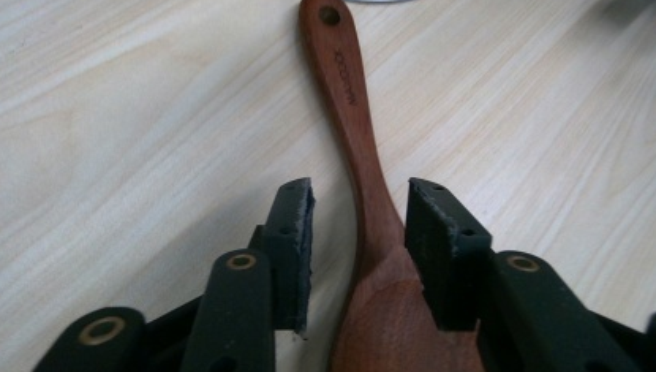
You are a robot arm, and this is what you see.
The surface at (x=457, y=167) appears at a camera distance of 15.0 centimeters.
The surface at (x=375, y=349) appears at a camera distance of 9.7 centimeters.
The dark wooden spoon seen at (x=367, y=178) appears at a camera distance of 13.1 centimeters.
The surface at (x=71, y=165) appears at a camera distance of 12.3 centimeters.
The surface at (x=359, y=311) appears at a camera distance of 10.0 centimeters.
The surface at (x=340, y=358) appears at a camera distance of 11.6 centimeters.
